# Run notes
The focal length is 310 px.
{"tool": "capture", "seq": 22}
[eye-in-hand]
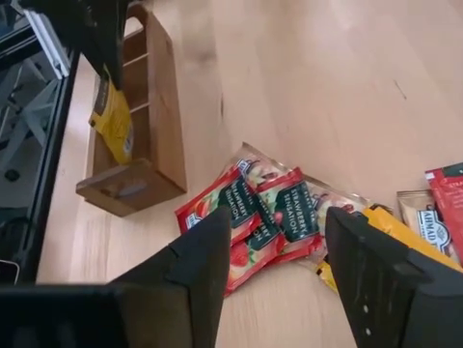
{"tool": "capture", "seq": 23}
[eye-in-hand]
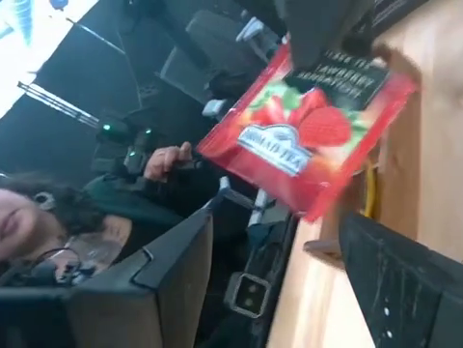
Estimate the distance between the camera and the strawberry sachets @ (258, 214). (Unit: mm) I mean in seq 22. 246
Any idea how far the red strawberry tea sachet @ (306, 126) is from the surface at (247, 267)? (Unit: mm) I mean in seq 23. 310
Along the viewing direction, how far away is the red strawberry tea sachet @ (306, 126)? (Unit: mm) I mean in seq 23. 138
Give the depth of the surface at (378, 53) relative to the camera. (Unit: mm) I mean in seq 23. 356
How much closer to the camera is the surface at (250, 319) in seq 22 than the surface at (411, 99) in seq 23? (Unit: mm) 97
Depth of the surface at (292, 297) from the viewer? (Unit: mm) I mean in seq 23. 374
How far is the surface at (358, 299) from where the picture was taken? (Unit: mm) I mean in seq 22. 80
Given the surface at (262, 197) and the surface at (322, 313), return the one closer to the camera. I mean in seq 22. surface at (322, 313)
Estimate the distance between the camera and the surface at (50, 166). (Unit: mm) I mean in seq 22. 412
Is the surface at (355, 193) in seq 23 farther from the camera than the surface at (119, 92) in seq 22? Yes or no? yes
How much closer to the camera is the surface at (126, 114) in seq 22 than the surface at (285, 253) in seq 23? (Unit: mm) 152
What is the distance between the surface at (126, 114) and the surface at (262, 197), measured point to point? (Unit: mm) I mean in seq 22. 138
